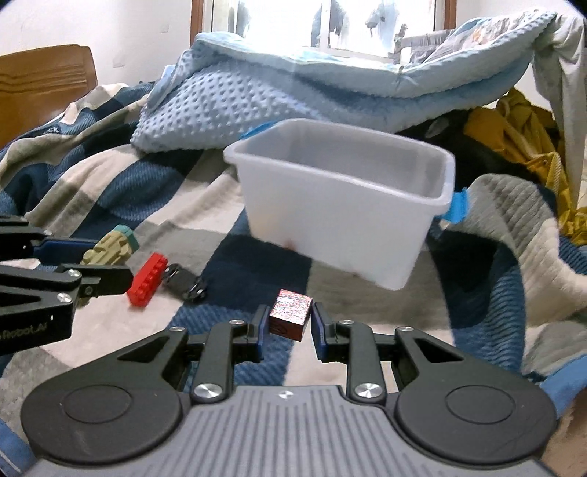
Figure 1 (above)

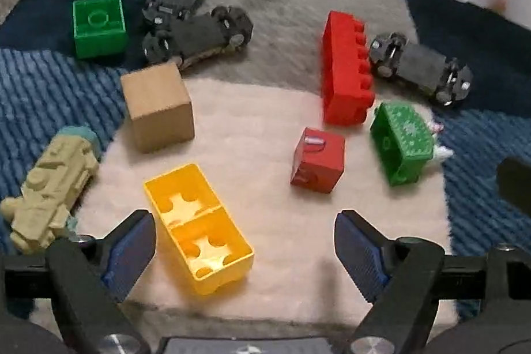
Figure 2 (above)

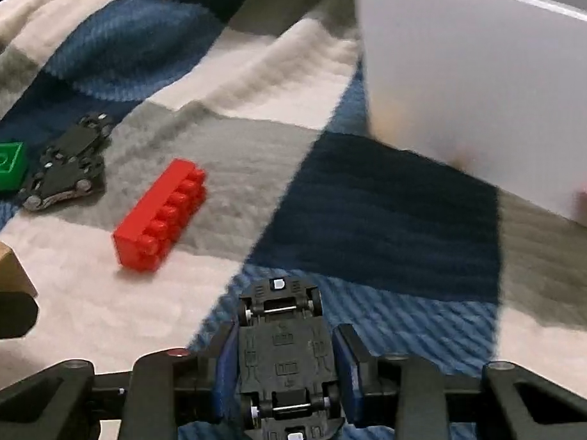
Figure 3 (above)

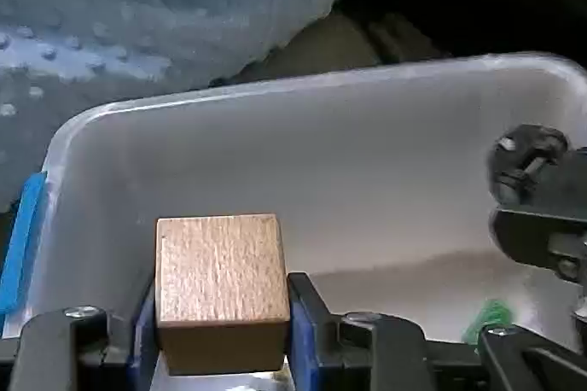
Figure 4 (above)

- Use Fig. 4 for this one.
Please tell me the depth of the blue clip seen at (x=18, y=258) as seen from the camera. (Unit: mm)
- Along the camera's viewing axis, the blue clip seen at (x=18, y=258) is 246 mm out.
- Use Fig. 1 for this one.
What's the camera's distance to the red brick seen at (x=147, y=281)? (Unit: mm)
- The camera is separated from the red brick seen at (x=147, y=281) by 292 mm.
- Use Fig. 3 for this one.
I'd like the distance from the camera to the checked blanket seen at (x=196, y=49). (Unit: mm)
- The camera is separated from the checked blanket seen at (x=196, y=49) by 449 mm.
